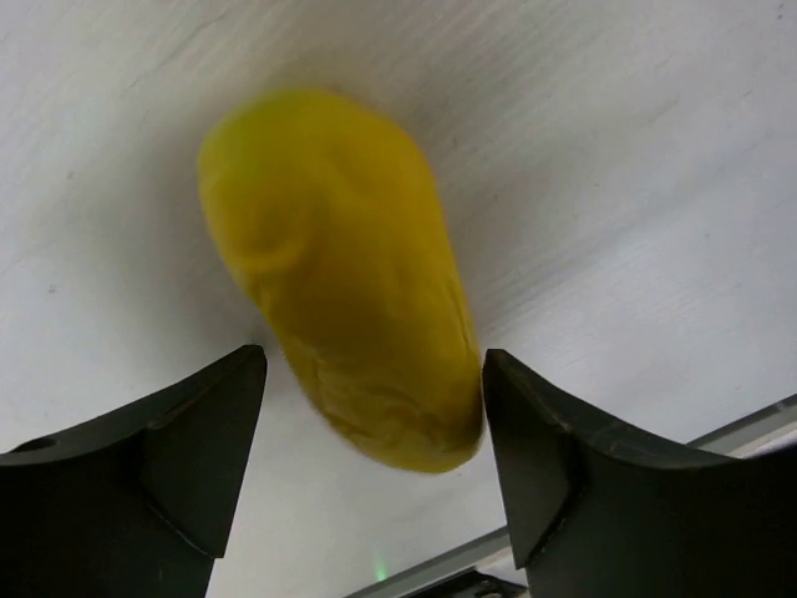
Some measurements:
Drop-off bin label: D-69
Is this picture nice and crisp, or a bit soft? A bit soft and blurry
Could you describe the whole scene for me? A smooth, elongated yellow object with a slightly greenish end sits on a whitish, faintly streaked surface. Two dark gripper fingers reach in from the lower left and lower right, with the object's lower end between them. A grey strip runs diagonally across the lower right, with part of something black beyond it at the bottom edge.
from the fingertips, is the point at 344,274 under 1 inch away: no
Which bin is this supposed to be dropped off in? D-69
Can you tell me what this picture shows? A rounded, elongated yellow object lies on a pale surface near two dark gripper fingers.
